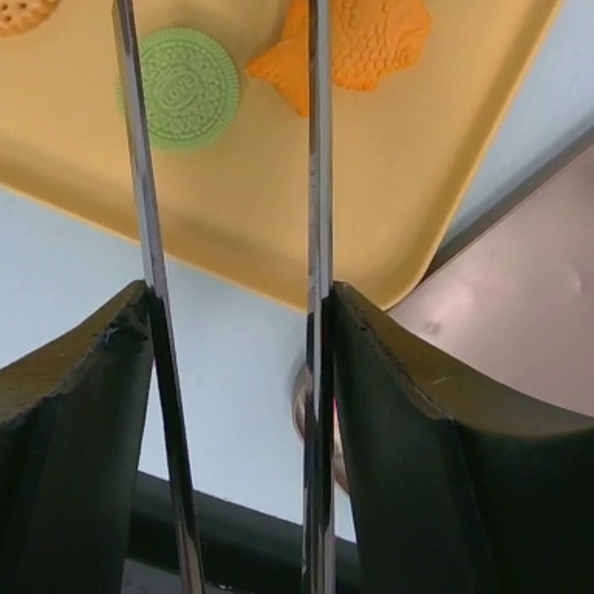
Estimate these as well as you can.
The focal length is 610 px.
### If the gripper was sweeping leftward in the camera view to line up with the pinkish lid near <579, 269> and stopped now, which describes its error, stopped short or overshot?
Overshot.

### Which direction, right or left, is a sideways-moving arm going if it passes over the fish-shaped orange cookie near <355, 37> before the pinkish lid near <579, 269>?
Right.

